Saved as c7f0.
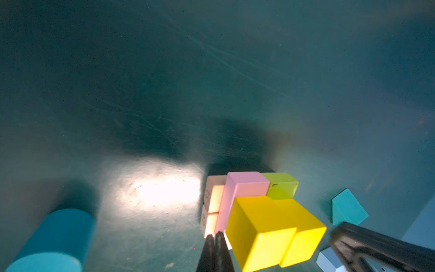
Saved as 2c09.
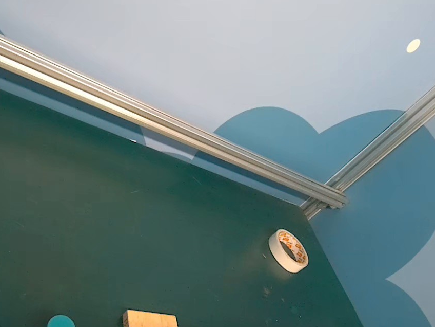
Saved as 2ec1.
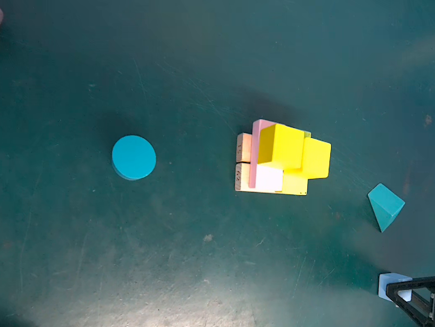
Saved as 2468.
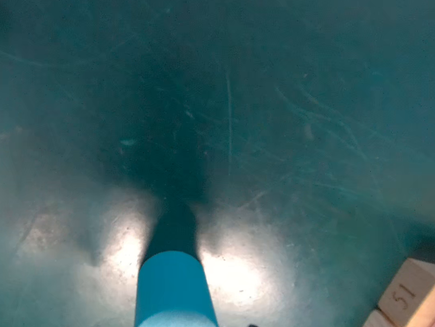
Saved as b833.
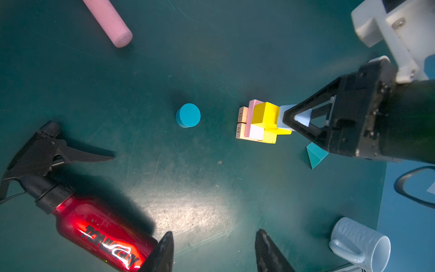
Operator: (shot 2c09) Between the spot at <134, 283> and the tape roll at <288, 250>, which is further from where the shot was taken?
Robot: tape roll at <288, 250>
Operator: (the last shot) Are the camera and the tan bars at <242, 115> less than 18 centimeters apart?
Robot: No
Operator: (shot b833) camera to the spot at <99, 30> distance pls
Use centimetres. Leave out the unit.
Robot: 18.8
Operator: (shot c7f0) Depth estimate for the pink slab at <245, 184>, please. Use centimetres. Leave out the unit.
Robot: 10.3
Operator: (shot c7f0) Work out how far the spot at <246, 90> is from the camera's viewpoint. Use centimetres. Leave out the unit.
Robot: 11.6
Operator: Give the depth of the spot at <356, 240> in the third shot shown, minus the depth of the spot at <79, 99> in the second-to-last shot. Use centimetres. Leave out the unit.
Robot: 24.4
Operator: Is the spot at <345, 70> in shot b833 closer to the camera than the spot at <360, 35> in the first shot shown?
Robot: No
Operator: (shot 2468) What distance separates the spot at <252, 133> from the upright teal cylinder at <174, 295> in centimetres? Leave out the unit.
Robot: 5.9
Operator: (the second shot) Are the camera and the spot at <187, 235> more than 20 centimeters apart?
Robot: Yes
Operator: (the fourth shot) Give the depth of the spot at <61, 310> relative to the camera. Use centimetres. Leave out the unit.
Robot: 10.7
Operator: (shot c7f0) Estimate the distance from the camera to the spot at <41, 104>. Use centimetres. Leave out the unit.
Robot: 7.7
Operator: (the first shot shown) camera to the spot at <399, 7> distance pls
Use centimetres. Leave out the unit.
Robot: 14.4
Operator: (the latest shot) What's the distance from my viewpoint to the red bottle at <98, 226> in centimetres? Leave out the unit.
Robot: 17.0
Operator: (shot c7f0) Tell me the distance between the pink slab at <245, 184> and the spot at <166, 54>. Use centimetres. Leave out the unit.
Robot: 8.8
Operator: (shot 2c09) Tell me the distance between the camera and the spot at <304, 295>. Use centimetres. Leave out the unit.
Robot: 71.4
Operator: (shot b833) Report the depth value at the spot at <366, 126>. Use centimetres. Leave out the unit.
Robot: 11.0
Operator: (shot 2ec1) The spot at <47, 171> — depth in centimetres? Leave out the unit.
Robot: 23.4
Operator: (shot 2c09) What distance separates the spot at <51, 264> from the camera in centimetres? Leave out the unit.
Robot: 38.4
